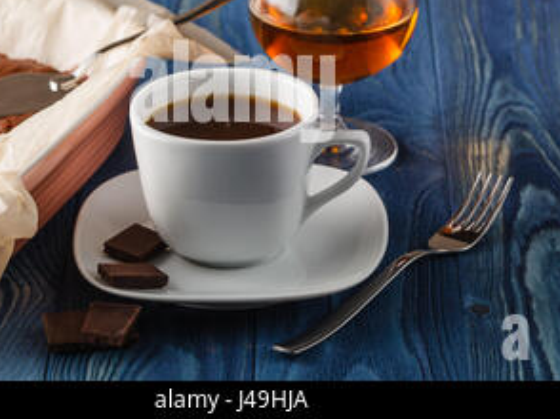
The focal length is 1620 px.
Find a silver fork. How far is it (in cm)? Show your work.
Position in the image: (439, 242)
Edges: (282, 353), (511, 183)
Size in the image = √((511 − 282)² + (353 − 183)²) = 285 px
Physical size ≈ 13.7 cm
Depth = focal length × physical size / size in the image = 1620 × 13.7 / 285 = 77.9 cm
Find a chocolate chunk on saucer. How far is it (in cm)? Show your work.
Position in the image: (132, 275)
Edges: (100, 271), (166, 279)
Size in the image = √((166 − 100)² + (279 − 271)²) = 66 px
Physical size ≈ 2.9 cm
Depth = focal length × physical size / size in the image = 1620 × 2.9 / 66 = 71.2 cm
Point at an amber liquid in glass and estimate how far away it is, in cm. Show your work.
Position in the image: (338, 27)
Edges: (256, 33), (416, 21)
Size in the image = √((416 − 256)² + (33 − 21)²) = 160 px
Physical size ≈ 8.1 cm
Depth = focal length × physical size / size in the image = 1620 × 8.1 / 160 = 82.0 cm
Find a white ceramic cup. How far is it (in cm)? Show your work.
Position in the image: (237, 170)
Edges: (140, 170), (364, 164)
Size in the image = √((364 − 140)² + (170 − 164)²) = 224 px
Physical size ≈ 10.0 cm
Depth = focal length × physical size / size in the image = 1620 × 10.0 / 224 = 72.3 cm
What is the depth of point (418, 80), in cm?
93.3
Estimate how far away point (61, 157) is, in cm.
75.7
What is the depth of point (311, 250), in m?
0.745
